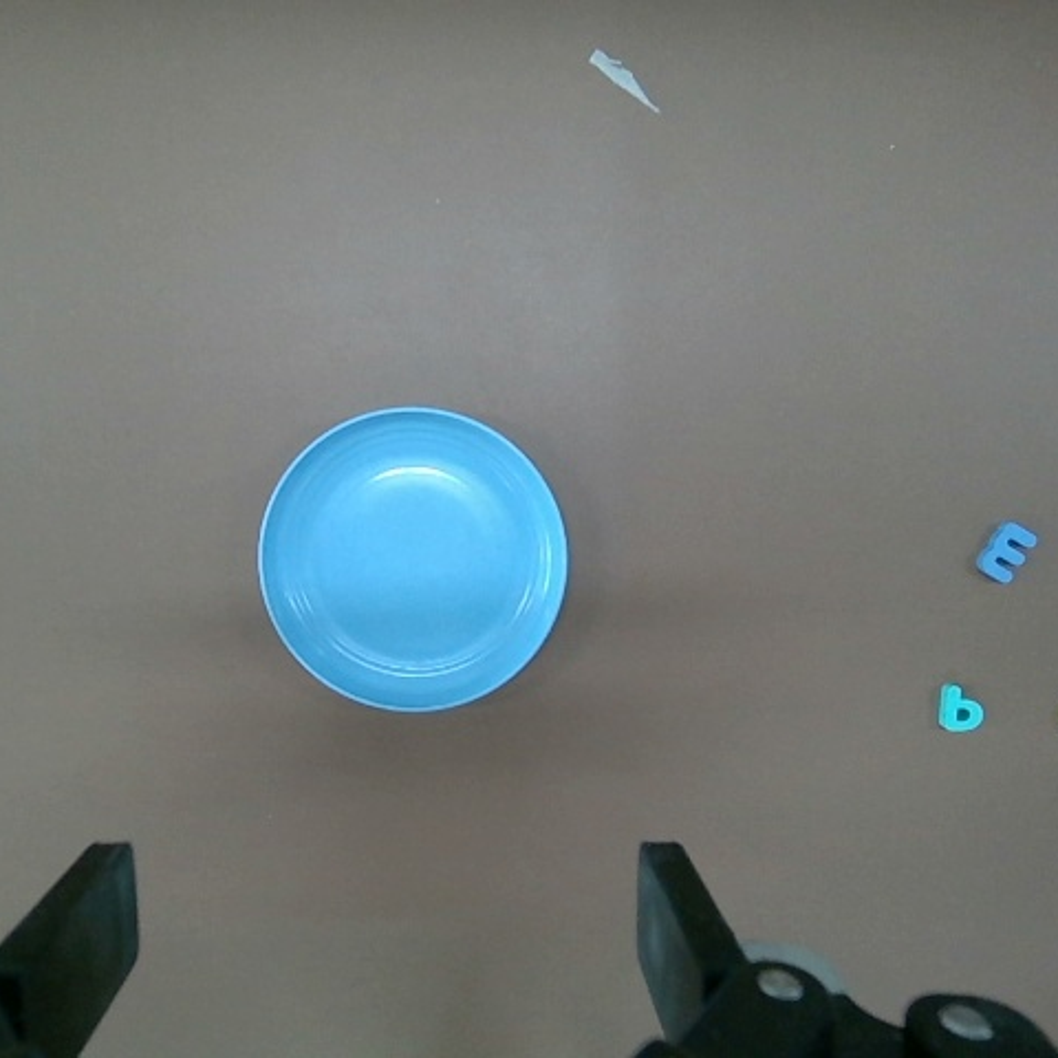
Q1. For my lab report, what is the width of the blue plate? [centimetres] Use a full sentence.
A1. To fit around the blue plate, the fingers should spread 19.6 centimetres.

Q2. Camera distance of the blue plate? [centimetres] Use a full sentence.
A2. The estimated depth of the blue plate from the camera is 56.3 centimetres.

